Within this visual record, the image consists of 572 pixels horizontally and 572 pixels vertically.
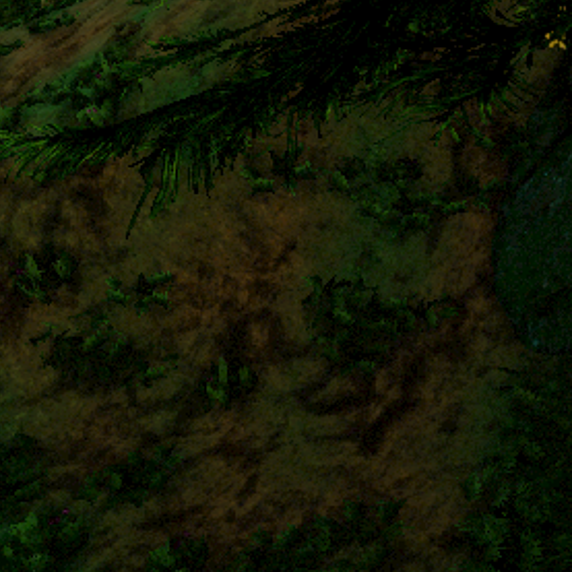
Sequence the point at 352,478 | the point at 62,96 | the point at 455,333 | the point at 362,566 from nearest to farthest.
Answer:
1. the point at 362,566
2. the point at 352,478
3. the point at 455,333
4. the point at 62,96

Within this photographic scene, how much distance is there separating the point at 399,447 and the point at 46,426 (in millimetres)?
3826

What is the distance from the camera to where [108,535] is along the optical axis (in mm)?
5875

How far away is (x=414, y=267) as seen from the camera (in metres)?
7.27

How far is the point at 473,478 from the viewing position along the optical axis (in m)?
5.33

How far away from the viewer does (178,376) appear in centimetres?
764

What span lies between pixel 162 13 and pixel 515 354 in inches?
272

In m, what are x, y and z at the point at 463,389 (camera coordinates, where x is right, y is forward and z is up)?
(1.73, 6.17, -1.01)

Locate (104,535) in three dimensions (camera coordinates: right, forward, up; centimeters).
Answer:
(-147, 589, -212)

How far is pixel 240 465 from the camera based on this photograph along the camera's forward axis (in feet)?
20.9

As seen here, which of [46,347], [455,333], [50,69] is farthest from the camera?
[50,69]

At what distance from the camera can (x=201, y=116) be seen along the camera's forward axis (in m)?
2.54

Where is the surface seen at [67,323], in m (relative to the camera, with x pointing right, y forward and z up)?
(-2.34, 8.06, -0.45)

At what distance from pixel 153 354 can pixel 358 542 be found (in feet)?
12.2

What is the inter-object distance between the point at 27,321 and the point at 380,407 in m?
4.15

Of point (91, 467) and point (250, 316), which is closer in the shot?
point (91, 467)

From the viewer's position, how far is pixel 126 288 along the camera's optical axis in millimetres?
8089

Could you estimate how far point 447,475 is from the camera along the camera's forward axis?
545cm

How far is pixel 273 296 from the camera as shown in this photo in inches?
306

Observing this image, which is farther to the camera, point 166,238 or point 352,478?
point 166,238

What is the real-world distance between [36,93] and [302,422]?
5912mm

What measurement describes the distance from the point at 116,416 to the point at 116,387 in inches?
14.1

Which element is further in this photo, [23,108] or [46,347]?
[23,108]
